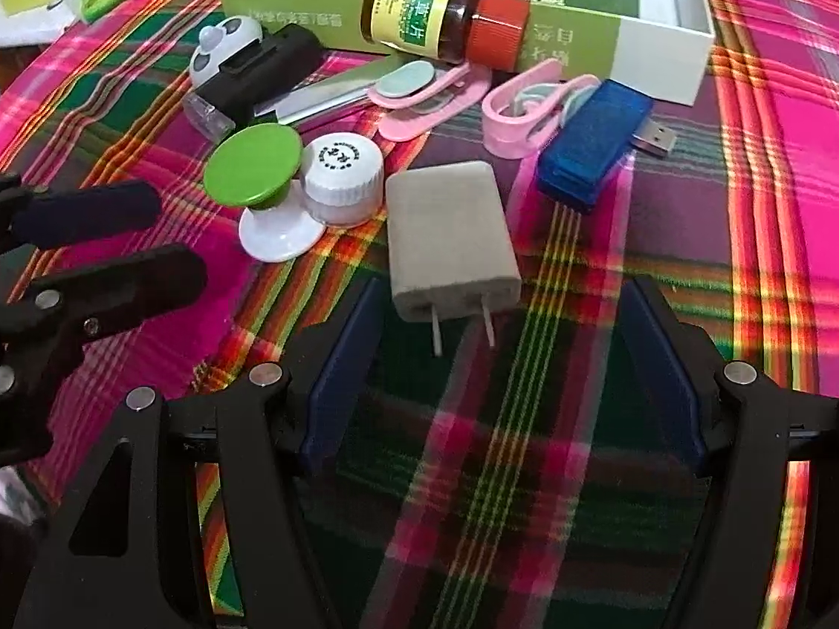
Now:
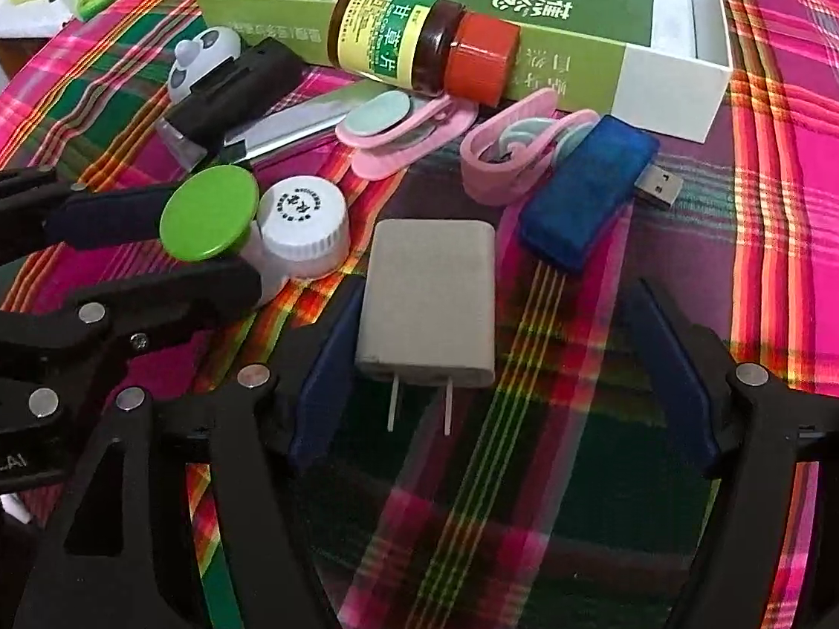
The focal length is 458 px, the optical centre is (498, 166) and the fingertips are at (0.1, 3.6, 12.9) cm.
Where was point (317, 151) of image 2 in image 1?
[344, 120]
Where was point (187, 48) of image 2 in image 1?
[211, 34]
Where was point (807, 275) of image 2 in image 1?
[794, 212]
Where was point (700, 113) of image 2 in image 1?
[688, 79]
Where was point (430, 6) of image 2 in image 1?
out of view
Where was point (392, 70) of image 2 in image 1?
[421, 39]
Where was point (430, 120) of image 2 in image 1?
[451, 87]
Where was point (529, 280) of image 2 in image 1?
[549, 217]
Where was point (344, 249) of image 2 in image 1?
[379, 197]
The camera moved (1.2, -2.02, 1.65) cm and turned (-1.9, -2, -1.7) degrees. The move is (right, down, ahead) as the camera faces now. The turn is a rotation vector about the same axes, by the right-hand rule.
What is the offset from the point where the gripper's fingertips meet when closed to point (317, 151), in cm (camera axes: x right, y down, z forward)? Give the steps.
Same point in image 1: (344, 120)
Lens distortion: small
Corrected for the turn = (344, 120) rotated by (1.9, 2, 1.7) degrees = (363, 101)
Parallax in y = 101 - 151 = -50 px
Pixels from centre = 101 - 166 = -65 px
Depth = (focal length × move down - pixels from centre × move ahead) / parallax = (458 × (-2.02) - (-65) × 1.65) / (-50) = (-925.16 - (-107.25)) / (-50) = -817.91 / (-50) = 16.4 cm
Right of the camera ≈ -6.8 cm
Down from the camera ≈ -0.6 cm
Offset = (right, down, depth) - fingertips = (-6.8, -0.6, 16.4) - (0.1, 3.6, 12.9) = (-6.9, -4.2, 3.5) cm
Would closing now pinch that exact spot? no
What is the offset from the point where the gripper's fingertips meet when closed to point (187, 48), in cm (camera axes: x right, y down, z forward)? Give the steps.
Same point in image 1: (211, 34)
Lens distortion: too large to triangulate
Depth ≈ 16.9 cm
Right of the camera ≈ -14.2 cm
Down from the camera ≈ -5.4 cm
Offset = (right, down, depth) - fingertips = (-14.2, -5.4, 16.9) - (0.1, 3.6, 12.9) = (-14.3, -9.0, 4.0) cm
Would closing now pinch that exact spot? no
